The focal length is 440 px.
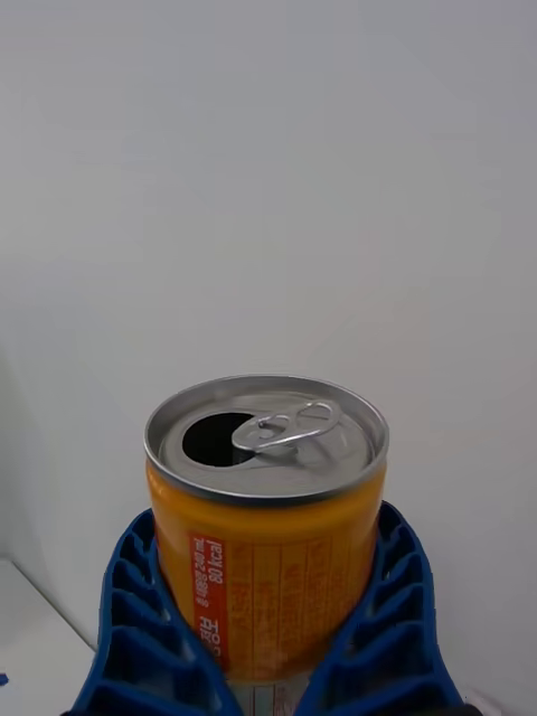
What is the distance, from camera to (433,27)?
0.16m

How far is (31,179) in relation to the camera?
40.4 centimetres

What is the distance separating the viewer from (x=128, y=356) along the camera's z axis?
0.35 meters

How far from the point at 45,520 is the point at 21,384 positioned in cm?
18.8

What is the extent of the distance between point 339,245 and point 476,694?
22.0cm

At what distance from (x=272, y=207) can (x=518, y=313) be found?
127 millimetres

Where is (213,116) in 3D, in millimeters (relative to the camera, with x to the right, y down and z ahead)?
(-30, -134, 241)

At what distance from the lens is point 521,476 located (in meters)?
0.17

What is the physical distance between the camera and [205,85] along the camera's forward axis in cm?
24.1

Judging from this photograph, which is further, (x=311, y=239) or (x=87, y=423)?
(x=87, y=423)

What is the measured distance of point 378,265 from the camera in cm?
19.5

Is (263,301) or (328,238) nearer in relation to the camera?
(328,238)

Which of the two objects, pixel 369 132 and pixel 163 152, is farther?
pixel 163 152

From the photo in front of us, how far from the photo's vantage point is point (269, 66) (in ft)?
0.69

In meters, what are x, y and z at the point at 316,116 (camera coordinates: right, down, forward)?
(0.023, -0.111, 0.201)

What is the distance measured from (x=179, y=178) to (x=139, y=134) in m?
0.05

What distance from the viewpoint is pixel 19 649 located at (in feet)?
1.74
